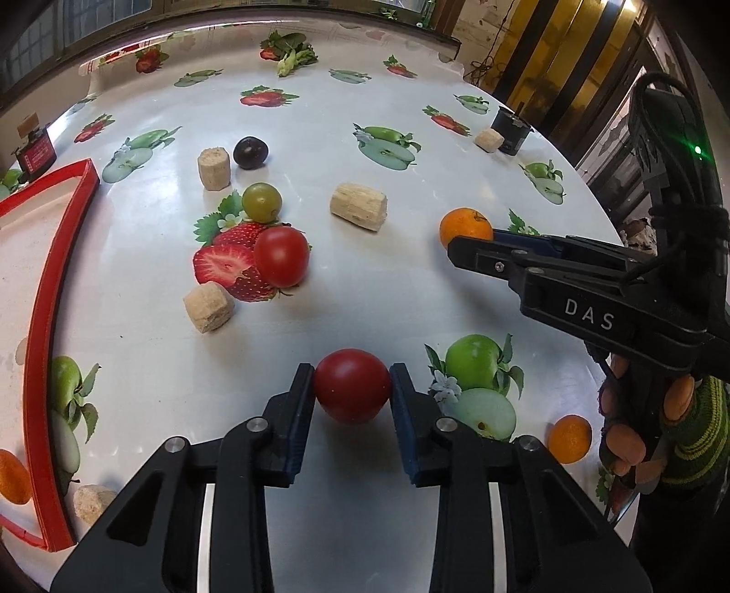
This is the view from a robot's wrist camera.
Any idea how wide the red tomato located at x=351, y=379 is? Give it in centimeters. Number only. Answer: 3.2
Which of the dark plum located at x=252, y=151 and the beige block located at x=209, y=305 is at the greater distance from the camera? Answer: dark plum
